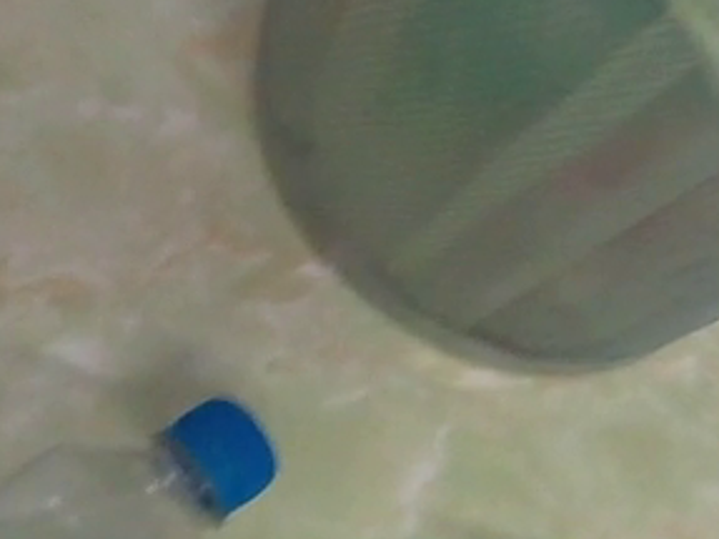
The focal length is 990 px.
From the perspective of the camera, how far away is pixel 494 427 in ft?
1.120

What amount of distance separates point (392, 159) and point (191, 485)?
107 mm

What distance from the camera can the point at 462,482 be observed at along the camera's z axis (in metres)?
0.327

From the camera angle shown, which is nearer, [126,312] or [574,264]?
[574,264]

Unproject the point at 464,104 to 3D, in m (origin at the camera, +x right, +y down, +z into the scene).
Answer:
(0.027, -0.041, 0.250)

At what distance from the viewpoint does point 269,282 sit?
33.9cm

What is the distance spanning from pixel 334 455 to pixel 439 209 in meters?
0.090

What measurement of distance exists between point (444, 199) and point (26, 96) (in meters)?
0.154

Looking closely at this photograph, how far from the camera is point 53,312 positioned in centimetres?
30.9

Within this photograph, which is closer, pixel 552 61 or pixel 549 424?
pixel 552 61

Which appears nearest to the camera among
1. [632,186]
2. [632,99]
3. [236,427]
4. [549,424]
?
[632,99]

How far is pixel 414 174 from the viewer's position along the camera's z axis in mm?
282

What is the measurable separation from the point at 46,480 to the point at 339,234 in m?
0.120

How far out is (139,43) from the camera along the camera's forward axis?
1.197ft

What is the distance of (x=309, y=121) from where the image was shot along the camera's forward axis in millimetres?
312

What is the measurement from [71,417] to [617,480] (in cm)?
18.9

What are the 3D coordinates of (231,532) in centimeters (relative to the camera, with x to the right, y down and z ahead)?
(-3.9, 8.0, 29.6)

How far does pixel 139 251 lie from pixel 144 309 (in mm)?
21

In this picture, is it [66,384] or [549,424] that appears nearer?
[66,384]

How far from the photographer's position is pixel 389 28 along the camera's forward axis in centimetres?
25.6

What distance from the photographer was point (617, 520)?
34.0cm

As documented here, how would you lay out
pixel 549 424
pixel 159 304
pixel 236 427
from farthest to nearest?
pixel 549 424, pixel 159 304, pixel 236 427

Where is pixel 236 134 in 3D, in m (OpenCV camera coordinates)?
(-0.044, -0.049, 0.361)
